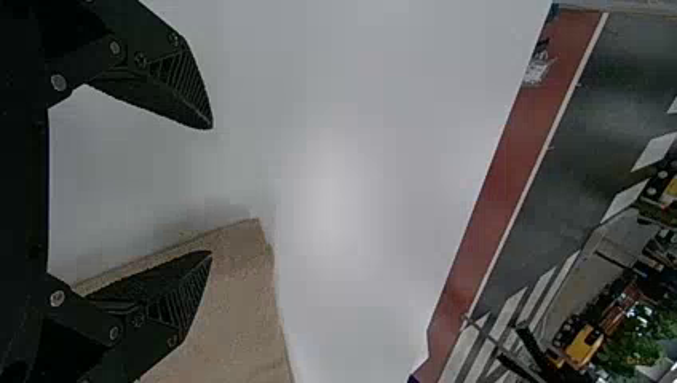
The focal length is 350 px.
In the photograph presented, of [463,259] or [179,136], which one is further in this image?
[463,259]

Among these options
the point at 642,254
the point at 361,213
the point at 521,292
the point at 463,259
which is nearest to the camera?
the point at 361,213

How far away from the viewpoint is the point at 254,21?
0.234 meters

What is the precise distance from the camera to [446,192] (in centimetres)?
49.0

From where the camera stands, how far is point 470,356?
425.2 cm

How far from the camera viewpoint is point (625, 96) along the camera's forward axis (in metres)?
3.492

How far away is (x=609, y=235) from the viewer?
617.3 centimetres

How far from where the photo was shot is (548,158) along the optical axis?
301.5cm

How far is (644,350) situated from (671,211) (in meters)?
3.505

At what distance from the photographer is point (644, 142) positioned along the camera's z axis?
484.8cm

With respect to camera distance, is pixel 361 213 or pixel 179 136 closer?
pixel 179 136

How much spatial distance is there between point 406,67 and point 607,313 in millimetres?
10448

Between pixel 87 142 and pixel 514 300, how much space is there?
5.103 metres

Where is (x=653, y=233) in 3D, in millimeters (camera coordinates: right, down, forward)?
(7303, 1018, 7937)

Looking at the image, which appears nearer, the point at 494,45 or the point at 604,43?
the point at 494,45

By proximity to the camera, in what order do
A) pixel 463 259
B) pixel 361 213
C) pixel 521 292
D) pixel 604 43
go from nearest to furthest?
pixel 361 213
pixel 604 43
pixel 463 259
pixel 521 292

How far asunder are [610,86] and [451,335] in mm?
2839

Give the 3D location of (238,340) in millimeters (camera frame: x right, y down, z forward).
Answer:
(-102, 154, 351)

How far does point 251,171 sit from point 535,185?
3384mm

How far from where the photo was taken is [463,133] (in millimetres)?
448

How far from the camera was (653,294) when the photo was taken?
7935 millimetres

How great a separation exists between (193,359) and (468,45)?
0.429 m

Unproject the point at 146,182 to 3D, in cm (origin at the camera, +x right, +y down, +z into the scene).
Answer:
(-13.4, -0.5, 24.0)
